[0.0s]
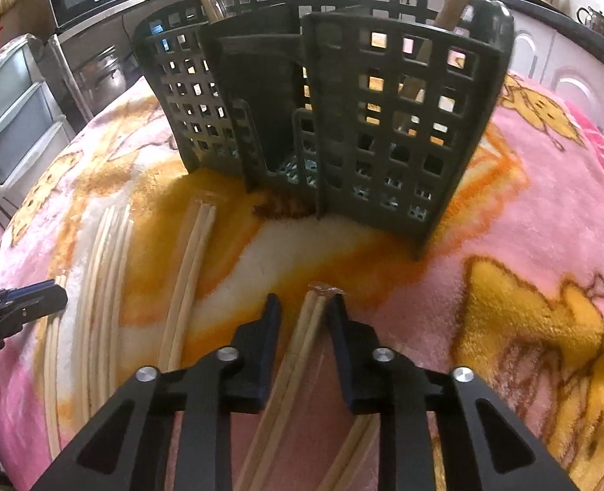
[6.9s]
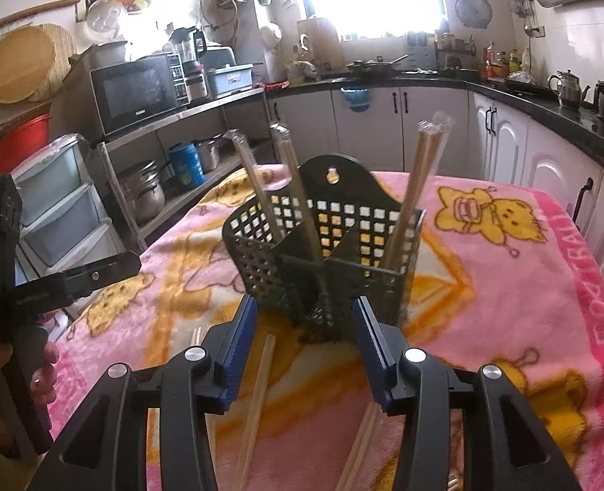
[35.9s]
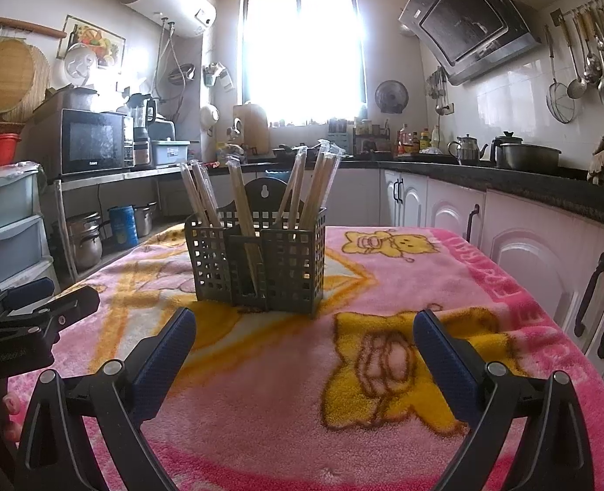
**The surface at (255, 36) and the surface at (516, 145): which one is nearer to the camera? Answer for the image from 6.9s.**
surface at (516, 145)

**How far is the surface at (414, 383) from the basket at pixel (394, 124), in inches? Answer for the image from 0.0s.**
3.4

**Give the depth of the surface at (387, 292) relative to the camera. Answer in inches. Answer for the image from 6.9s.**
7.4

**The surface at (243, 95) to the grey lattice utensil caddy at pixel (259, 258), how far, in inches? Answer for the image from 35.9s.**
93.9

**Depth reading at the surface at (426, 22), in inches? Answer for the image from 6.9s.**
51.5

